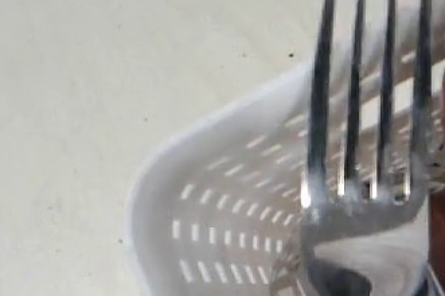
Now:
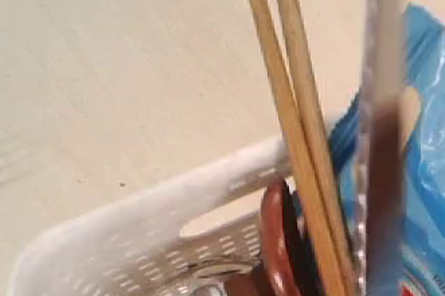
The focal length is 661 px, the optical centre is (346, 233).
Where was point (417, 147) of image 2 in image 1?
out of view
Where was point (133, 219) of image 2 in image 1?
[273, 117]
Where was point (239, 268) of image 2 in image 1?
[427, 172]
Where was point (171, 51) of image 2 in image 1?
out of view
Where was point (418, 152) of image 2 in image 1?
out of view
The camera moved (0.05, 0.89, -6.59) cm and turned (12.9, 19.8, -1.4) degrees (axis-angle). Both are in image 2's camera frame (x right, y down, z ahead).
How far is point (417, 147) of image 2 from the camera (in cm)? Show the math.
Match in image 1: out of view, so can't triangulate
Depth by eye ≈ 16.4 cm
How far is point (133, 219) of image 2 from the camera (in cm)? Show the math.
Match in image 1: (273, 117)
Lens distortion: small
Corrected for the turn = (273, 117) rotated by (-12.9, -19.8, 1.4) degrees = (26, 259)
Disparity in x = 26 - 133 = -107 px
Pixels from centre = 26 - 346 = -320 px
Depth = (focal length * move right - pixels from centre * move ahead) / disparity = (661 * 0.05 - (-320) * (-6.59)) / (-107) = (33.05 - 2108.8) / (-107) = -2075.75 / (-107) = 19.4 cm
